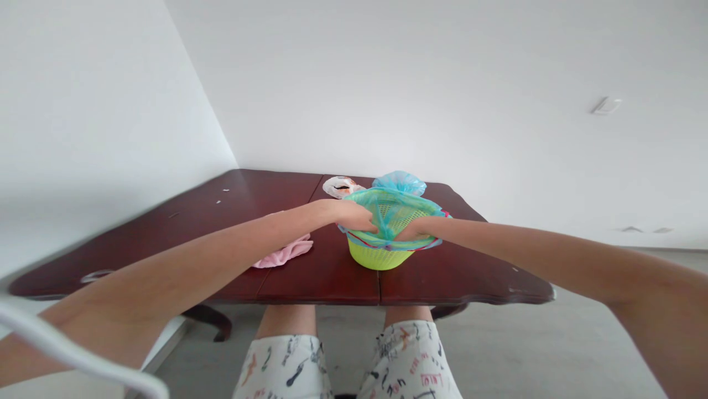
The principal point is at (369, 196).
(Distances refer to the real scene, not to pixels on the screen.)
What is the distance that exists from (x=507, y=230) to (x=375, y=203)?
0.311 metres

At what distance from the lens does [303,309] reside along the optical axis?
1.668 feet

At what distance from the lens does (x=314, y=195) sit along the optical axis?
837 millimetres

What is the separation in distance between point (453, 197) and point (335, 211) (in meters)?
0.923

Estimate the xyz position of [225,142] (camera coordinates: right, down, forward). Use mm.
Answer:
(-784, -392, 937)

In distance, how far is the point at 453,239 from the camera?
322mm

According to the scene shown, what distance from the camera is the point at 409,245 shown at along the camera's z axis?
325 millimetres

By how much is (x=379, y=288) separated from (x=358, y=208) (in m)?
0.301

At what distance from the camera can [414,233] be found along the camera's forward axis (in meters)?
0.367

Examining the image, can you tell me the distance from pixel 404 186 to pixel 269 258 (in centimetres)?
56.2

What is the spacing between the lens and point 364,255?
1.619 feet

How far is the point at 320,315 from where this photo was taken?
807 mm

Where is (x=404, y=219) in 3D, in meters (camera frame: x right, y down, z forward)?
(0.114, 0.099, 0.555)

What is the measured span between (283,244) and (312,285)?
257mm

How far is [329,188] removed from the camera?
2.526 feet

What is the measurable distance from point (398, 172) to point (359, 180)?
394 millimetres

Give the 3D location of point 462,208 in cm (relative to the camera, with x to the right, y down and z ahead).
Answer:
(51.2, 8.6, 93.6)

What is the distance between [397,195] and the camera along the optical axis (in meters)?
0.519
